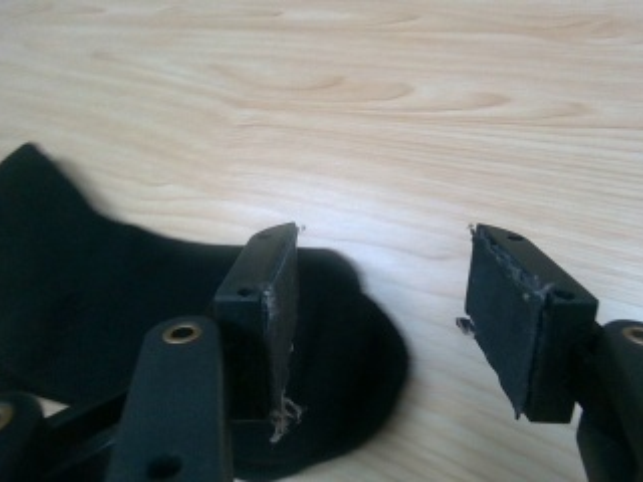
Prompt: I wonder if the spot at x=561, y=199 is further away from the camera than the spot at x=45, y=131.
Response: no

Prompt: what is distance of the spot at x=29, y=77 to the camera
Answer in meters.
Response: 0.347 m

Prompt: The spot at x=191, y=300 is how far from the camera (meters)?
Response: 0.197 m

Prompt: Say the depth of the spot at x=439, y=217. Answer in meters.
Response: 0.188 m

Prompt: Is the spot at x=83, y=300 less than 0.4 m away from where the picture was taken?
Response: yes

